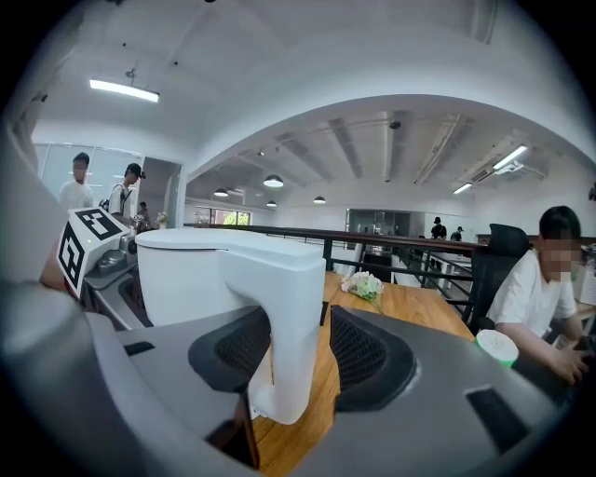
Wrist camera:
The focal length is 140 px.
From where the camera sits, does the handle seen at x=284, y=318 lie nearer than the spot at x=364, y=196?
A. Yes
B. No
A. Yes
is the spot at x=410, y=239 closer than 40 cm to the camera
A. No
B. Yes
A. No
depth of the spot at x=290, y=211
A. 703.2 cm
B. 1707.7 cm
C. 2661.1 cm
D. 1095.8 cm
A. 703.2 cm
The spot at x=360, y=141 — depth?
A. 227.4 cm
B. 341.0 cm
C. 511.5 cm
B. 341.0 cm
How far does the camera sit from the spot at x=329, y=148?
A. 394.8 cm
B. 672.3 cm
A. 394.8 cm
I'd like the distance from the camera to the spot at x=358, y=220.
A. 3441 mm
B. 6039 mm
B. 6039 mm
